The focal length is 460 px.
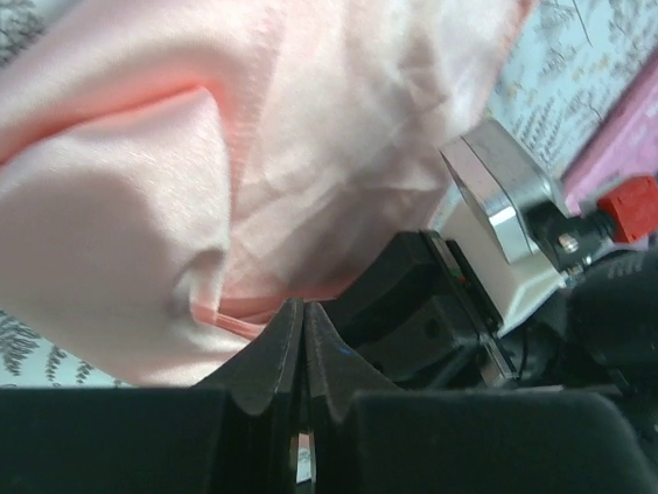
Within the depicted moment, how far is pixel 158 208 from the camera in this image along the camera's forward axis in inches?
4.88

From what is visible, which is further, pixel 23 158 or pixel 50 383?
pixel 50 383

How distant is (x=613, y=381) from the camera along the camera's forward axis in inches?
8.73

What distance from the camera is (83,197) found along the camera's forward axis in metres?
0.11

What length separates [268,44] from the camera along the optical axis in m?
0.14

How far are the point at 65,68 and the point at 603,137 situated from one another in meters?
0.45

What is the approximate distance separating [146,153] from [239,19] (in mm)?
45

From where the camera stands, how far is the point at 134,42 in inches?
4.23

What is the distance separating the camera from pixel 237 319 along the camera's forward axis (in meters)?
0.20

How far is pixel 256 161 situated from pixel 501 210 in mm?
88

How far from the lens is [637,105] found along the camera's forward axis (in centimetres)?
41.8

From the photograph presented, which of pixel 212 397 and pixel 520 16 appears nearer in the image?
pixel 212 397

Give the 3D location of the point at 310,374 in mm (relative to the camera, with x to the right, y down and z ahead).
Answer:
(-4, 25, 88)

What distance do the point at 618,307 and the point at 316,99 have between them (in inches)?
6.16

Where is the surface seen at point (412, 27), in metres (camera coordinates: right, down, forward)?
(0.033, -0.087, 0.184)

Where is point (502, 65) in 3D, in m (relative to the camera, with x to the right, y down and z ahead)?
(0.092, -0.096, 0.249)

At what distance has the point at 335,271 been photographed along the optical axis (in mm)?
249

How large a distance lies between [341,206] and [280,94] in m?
0.07

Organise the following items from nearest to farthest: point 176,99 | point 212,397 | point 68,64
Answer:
point 212,397
point 68,64
point 176,99

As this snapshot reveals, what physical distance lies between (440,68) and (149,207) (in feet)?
0.48

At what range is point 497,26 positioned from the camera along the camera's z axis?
221mm

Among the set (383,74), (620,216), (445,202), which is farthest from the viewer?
(445,202)

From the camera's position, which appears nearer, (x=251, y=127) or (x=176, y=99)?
(x=176, y=99)
